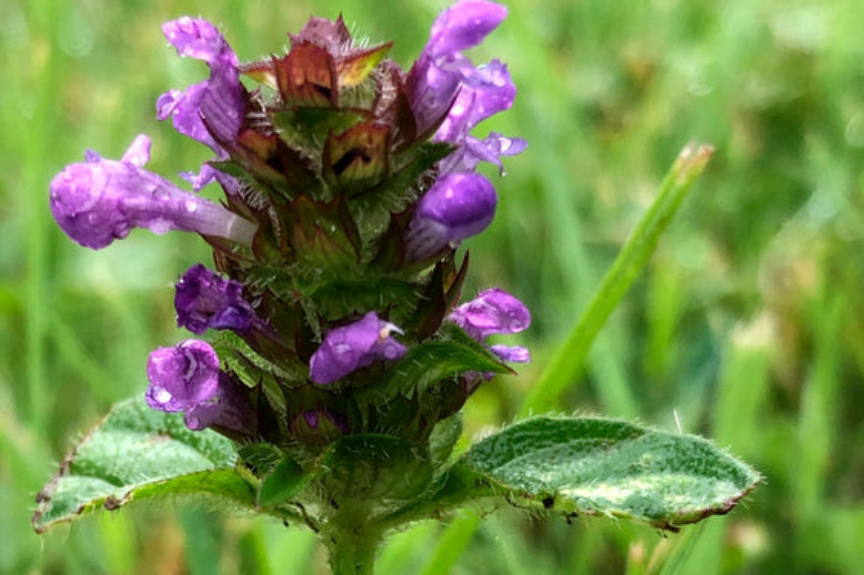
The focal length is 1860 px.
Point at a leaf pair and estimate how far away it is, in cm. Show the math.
Location: (471, 480)
Endpoints: (59, 474), (754, 474)
Span in pixels = 754 − 59 = 695 px
Physical span ≈ 4.2 cm
Distance = focal length × physical span ÷ span in pixels = 1860 × 4.2 ÷ 695 = 11.2 cm
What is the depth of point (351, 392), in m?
0.110
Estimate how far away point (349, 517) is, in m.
0.114
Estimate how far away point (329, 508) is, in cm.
11.3
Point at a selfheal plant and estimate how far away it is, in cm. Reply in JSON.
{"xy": [343, 337], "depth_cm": 10.5}
